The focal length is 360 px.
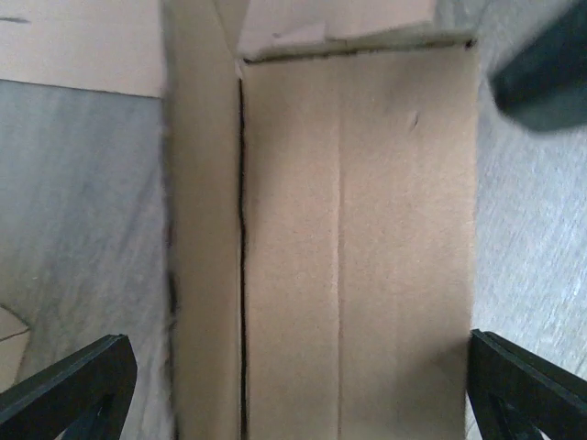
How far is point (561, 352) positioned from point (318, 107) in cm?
26.1

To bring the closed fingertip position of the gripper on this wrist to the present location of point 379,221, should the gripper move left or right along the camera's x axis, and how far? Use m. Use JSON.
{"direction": "right", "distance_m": 0.020}

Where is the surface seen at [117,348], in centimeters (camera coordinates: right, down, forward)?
(-4.8, 3.3, 9.4)

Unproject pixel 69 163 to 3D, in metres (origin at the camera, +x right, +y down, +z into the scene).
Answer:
(-0.220, -0.057, 0.343)

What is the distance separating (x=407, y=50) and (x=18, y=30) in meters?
0.422

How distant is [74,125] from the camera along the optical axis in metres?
0.339

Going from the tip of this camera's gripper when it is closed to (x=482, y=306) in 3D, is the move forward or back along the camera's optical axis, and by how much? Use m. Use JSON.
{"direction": "forward", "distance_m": 0.159}

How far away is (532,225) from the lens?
0.800 ft

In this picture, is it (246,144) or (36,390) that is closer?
(36,390)

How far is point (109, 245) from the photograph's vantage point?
0.335 meters

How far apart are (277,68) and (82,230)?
12.80 inches

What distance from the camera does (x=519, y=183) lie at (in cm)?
24.4

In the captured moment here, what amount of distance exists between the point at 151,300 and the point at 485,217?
28.5 centimetres

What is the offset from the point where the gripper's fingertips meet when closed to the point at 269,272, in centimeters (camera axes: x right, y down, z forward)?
(-0.8, -2.2, 0.1)

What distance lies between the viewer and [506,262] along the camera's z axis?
24.9 cm

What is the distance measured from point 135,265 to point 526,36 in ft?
1.168

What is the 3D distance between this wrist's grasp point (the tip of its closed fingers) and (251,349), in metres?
0.014

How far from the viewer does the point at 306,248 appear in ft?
0.306

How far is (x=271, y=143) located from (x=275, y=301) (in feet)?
0.136

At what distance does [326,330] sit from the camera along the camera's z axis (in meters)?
0.094

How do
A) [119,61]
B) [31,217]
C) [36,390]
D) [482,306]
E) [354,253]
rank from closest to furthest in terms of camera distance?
[36,390]
[354,253]
[482,306]
[119,61]
[31,217]

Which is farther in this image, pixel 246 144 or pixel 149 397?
pixel 149 397

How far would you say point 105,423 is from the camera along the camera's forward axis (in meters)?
0.087

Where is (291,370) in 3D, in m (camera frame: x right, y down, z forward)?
(-0.002, 0.040, 0.097)

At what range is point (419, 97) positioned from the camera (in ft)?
0.283

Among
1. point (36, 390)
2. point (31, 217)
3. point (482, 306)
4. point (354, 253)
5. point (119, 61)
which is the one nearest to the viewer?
point (36, 390)
